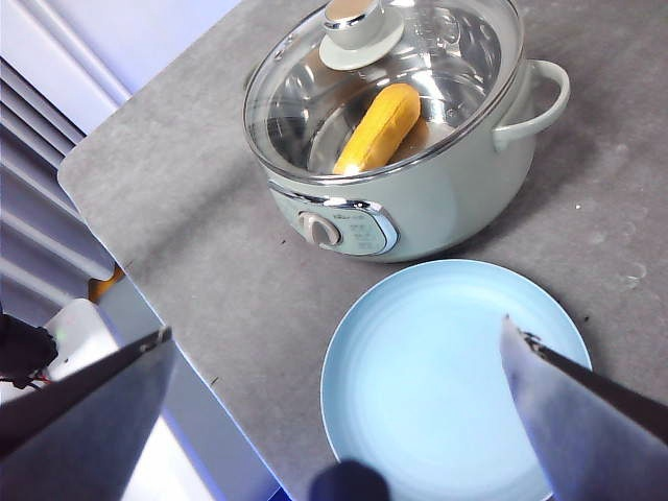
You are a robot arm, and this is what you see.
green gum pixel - Green gum not visible.
corn (x, y) - (378,127)
